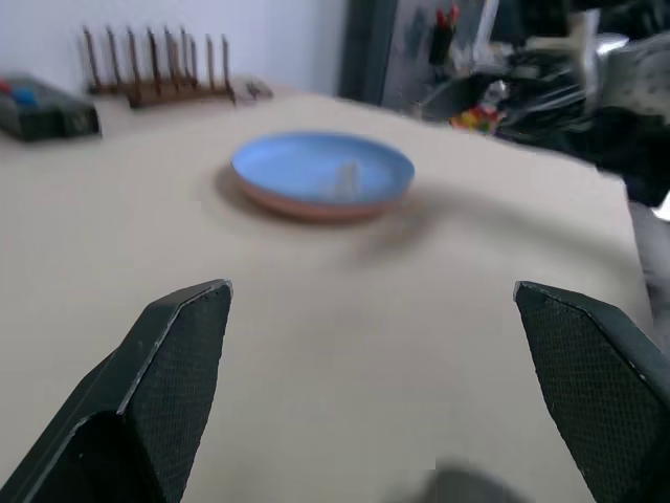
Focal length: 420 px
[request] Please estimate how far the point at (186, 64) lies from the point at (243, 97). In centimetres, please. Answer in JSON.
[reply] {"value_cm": 14.4}
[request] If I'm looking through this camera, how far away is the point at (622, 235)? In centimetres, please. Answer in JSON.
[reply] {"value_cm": 47.6}
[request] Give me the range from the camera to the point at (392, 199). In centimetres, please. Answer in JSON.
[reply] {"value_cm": 40.3}
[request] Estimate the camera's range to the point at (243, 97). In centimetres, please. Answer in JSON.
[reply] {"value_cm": 76.3}
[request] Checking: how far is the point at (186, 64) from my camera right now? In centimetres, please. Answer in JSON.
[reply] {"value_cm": 79.1}
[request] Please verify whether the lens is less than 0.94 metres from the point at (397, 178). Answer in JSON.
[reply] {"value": true}
